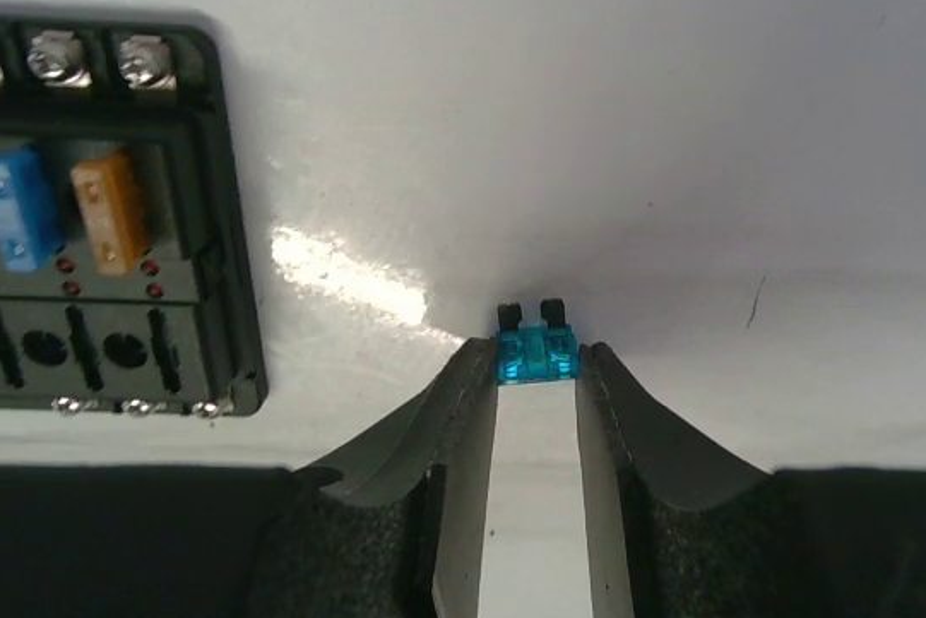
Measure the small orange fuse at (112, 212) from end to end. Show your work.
True span ~ 1.9 cm
Edges: (98, 160), (129, 270)
Span in the image = sqrt((129 - 98)**2 + (270 - 160)**2) = 114 px
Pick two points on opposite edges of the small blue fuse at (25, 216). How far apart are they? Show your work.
True span ~ 2.0 cm
Edges: (13, 151), (35, 269)
Span in the image = sqrt((35 - 13)**2 + (269 - 151)**2) = 120 px
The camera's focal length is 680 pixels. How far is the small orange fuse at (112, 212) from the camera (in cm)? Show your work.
Distance = focal length * true span / span in the image = 680 * 1.9 / 114 = 11.3 cm
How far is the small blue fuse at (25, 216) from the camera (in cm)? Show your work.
Distance = focal length * true span / span in the image = 680 * 2.0 / 120 = 11.3 cm
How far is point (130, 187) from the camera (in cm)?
11.7
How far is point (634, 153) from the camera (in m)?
0.14
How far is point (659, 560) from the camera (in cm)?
4.8
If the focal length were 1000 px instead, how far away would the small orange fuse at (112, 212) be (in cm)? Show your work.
Distance = focal length * true span / span in the image = 1000 * 1.9 / 114 = 16.7 cm
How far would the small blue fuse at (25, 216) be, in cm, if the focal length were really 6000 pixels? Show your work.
Distance = focal length * true span / span in the image = 6000 * 2.0 / 120 = 100.0 cm
